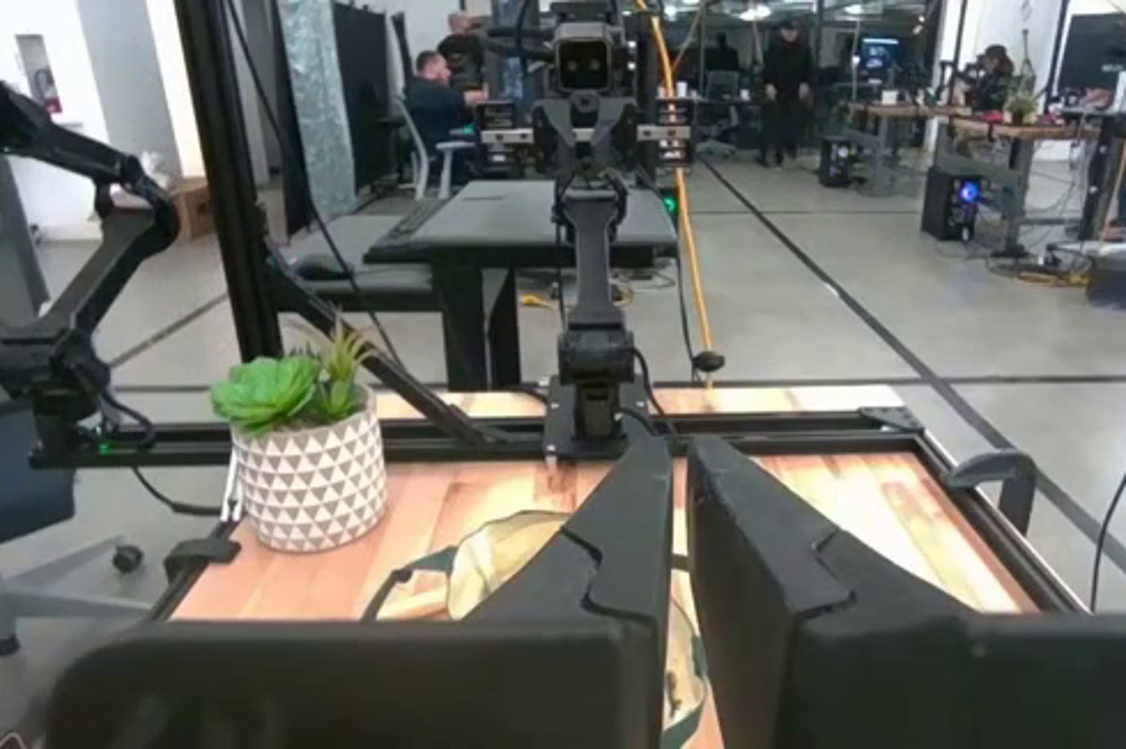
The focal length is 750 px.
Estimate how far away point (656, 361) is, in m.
3.328
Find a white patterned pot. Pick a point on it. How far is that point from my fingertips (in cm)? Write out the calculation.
Where the fingertips would meet: at (682, 468), depth ≈ 10.9 cm
White patterned pot: at (311, 472), depth ≈ 65.8 cm
Forward = object depth − fingertip depth = 65.8 − 10.9 = 54.9 cm
Right of the fingertips ≈ -27.5 cm
Down from the fingertips ≈ 9.8 cm
Straight-line distance = √(forward² + right² + down²) = √(54.9² + (-27.5)² + 9.8²) = 62.2 cm
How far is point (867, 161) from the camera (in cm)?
687.8
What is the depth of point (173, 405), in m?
2.925
